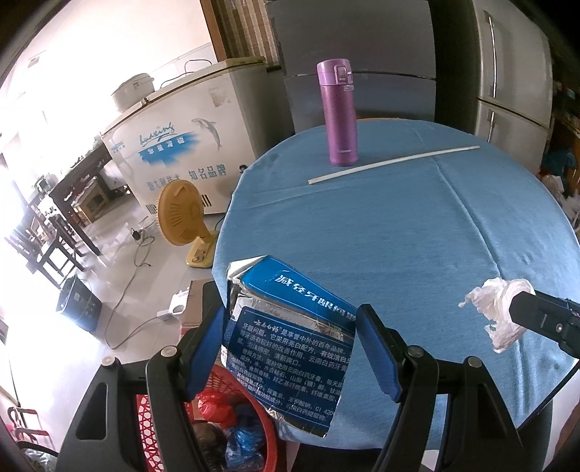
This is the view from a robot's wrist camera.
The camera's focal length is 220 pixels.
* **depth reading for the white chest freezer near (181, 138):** 94 centimeters
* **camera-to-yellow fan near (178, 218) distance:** 94 centimeters
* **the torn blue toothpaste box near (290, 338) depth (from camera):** 11 centimeters
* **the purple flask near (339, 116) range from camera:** 36 centimeters
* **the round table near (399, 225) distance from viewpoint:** 31 centimeters
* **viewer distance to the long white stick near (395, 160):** 42 centimeters
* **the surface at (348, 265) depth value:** 28 centimeters
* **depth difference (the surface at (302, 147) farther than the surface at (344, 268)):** 26 centimeters
